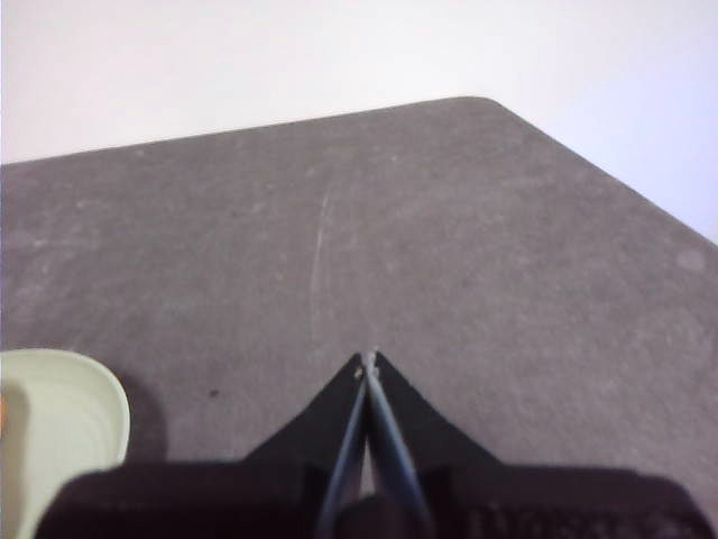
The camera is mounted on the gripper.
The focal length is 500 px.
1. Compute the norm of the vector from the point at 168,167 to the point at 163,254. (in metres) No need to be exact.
0.23 m
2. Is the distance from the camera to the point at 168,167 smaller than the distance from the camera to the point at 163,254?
nope
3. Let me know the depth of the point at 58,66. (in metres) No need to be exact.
0.66 m
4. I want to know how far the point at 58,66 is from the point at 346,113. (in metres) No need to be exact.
0.39 m
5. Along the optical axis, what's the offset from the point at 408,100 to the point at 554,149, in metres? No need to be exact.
-0.20 m
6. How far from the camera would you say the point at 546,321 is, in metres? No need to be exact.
0.33 m
